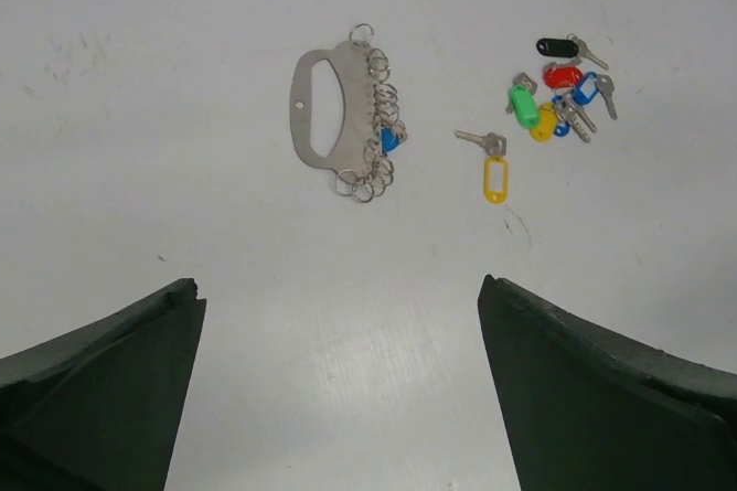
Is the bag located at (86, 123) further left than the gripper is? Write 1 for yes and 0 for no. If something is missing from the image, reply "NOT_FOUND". NOT_FOUND
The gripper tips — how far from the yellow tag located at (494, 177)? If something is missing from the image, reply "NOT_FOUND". ~35.0 centimeters.
